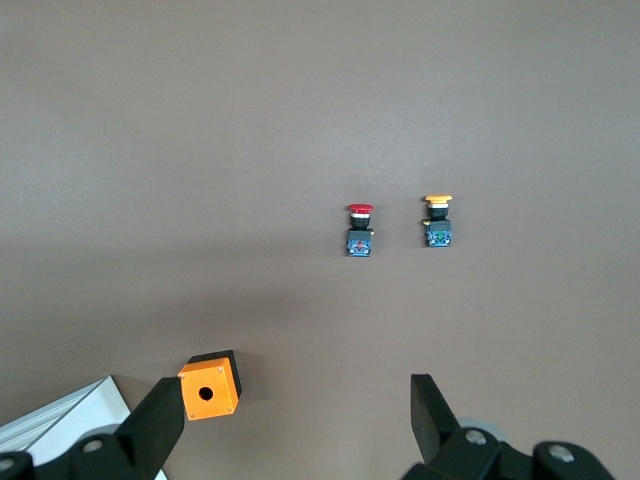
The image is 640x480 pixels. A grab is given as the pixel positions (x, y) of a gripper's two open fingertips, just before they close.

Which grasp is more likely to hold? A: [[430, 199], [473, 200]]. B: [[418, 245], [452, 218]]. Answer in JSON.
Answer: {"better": "B", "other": "finger_hits_object"}

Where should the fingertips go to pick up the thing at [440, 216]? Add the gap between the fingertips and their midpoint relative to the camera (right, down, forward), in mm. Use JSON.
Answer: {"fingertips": [[416, 221], [452, 219]], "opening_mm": 56, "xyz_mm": [172, -32, 596]}

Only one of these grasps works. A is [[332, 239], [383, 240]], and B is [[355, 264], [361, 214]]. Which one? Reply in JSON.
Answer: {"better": "A", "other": "finger_hits_object"}

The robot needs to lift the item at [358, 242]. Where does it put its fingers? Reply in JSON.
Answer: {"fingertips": [[342, 228], [378, 231]]}

